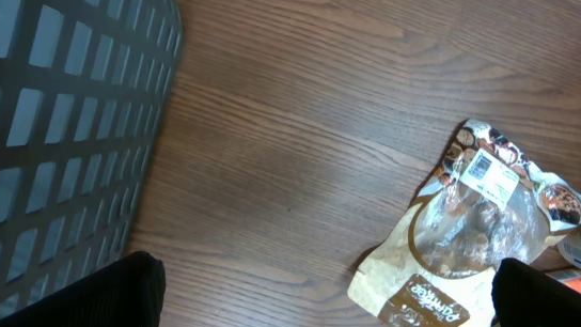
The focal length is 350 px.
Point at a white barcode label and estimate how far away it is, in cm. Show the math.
Pixel: (489, 177)
Opposite edges: (470, 164), (511, 192)
Span in pixels = √((511 - 470)² + (192 - 164)²) = 50 px
Physical span ≈ 4.8 cm
Depth = focal length · physical span / span in pixels = 350 · 4.8 / 50 = 33.6 cm
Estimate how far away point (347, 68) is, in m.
0.36
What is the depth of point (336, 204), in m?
0.37
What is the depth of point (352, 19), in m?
0.36
